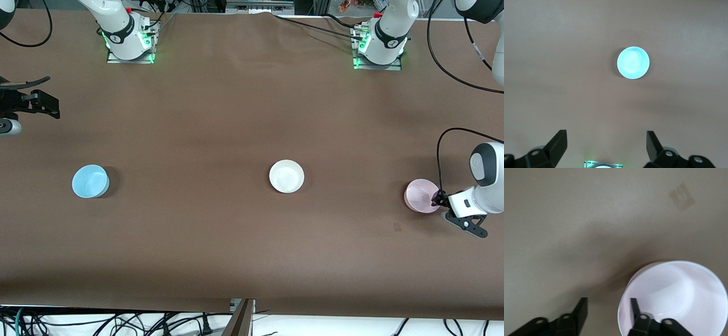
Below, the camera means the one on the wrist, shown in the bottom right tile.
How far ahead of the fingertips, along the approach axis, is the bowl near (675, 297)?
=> 20 mm
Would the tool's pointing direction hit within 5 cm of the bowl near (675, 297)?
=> no
